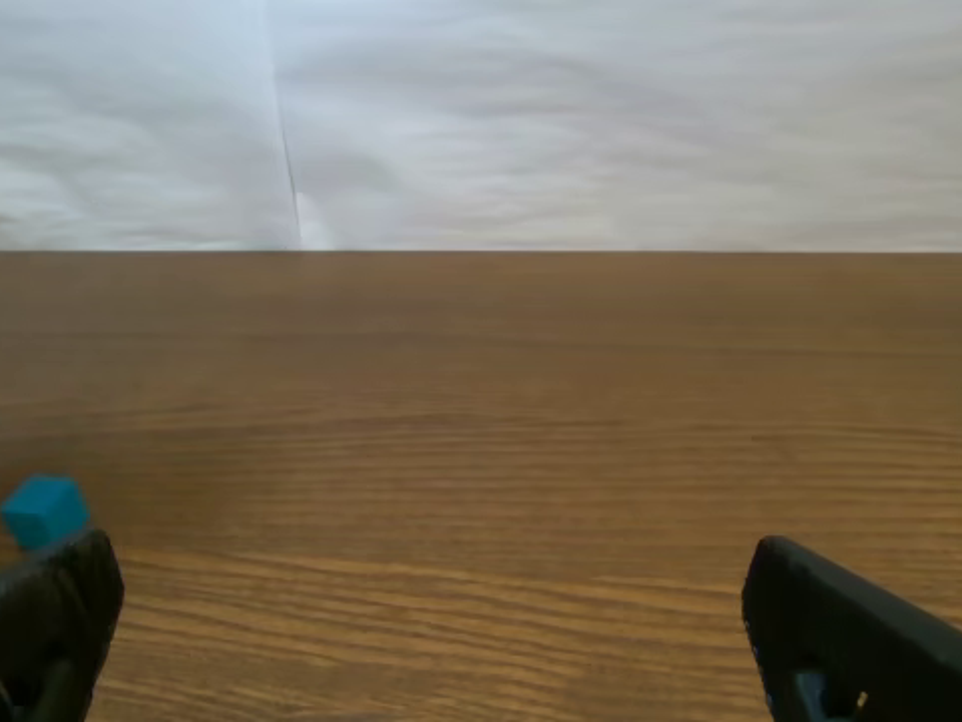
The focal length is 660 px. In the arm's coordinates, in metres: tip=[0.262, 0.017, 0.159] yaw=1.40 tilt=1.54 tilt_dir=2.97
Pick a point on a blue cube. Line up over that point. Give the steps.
Blue cube: pixel (45, 510)
Going straight down, the gripper lands: below the picture
Gap right in the picture: about -0.207 m
Gap up in the picture: about 0.176 m
Picture right, in the arm's axes = (cos(yaw), sin(yaw)) = (cos(1.40), sin(1.40)) = (0.170, 0.985)
Picture up, in the arm's axes = (-sin(yaw), cos(yaw)) = (-0.985, 0.170)
Move = gap right * picture right + gap up * picture up = -0.207 * (0.170, 0.985) + 0.176 * (-0.985, 0.170) = (-0.209, -0.174) m
New position = tip + move = (0.262, 0.017) + (-0.209, -0.174) = (0.053, -0.157) m
Length of the move = sqrt((-0.209)^2 + (-0.174)^2) = 0.272 m
Already lined up (within 0.02 m)? 0.272 >= 0.02, so no
